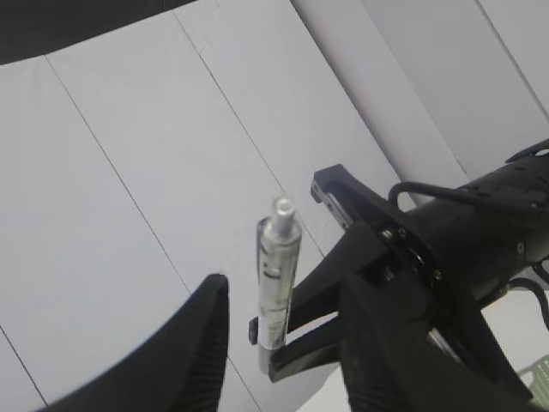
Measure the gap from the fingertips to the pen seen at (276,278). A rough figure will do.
Something like 7 millimetres.
